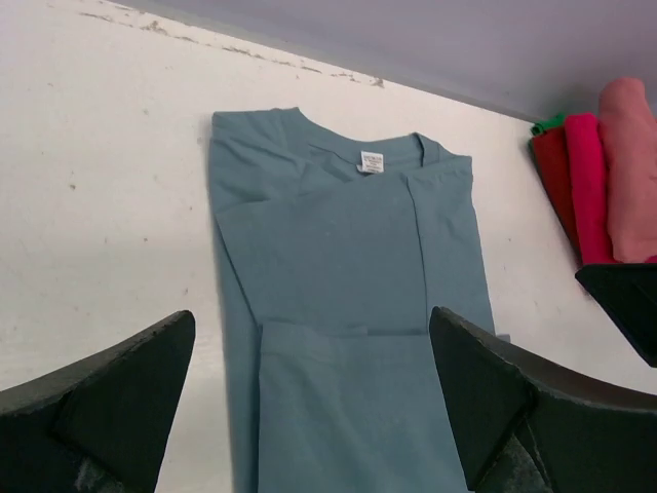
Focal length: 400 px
Input: distance from camera to the spot at pixel (x=340, y=255)? Tell me briefly.
Output: Roughly 352 millimetres from the viewpoint.
Input: distance from camera to the spot at pixel (x=543, y=131)? Tell me briefly.
Output: Roughly 552 millimetres from the viewpoint.
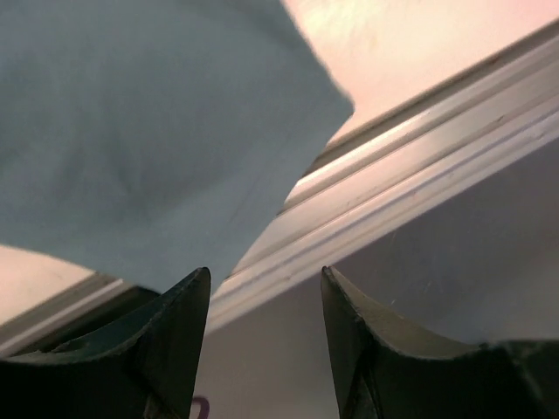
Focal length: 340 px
Input: distance from camera to the spot at pixel (x=72, y=259)? Tell me briefly.
Output: Roughly 219 millimetres from the viewpoint.
Input: distance from camera to the spot at pixel (x=451, y=78)? Tell me briefly.
Output: Roughly 233 millimetres from the viewpoint.
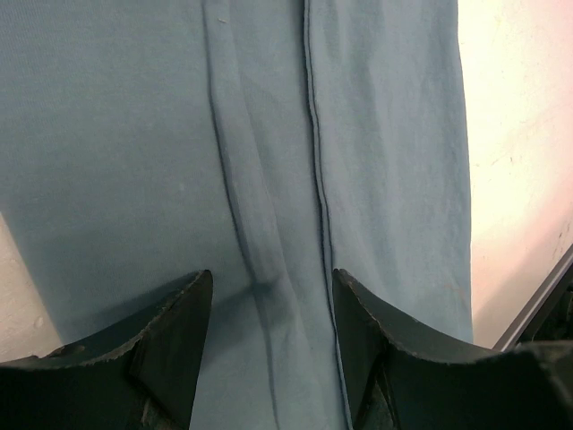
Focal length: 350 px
Input: distance from camera to the spot at pixel (x=115, y=243)? Tell me briefly.
Output: Roughly 131 millimetres from the viewpoint.
Input: distance from camera to the spot at pixel (x=292, y=290)? Tell me briefly.
Output: Roughly 182 millimetres from the viewpoint.
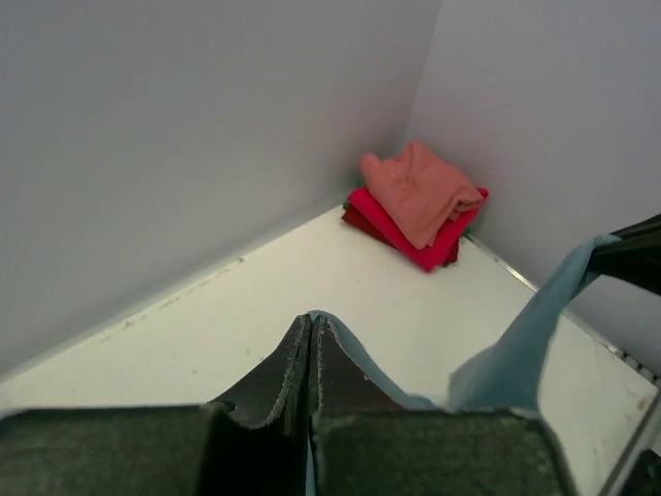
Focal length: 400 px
Input: distance from camera to the spot at pixel (x=457, y=292)? Tell me briefly.
Output: Roughly 824 millimetres from the viewpoint.
Input: distance from camera to the spot at pixel (x=131, y=203)? Tell me briefly.
Output: Roughly 595 millimetres from the viewpoint.
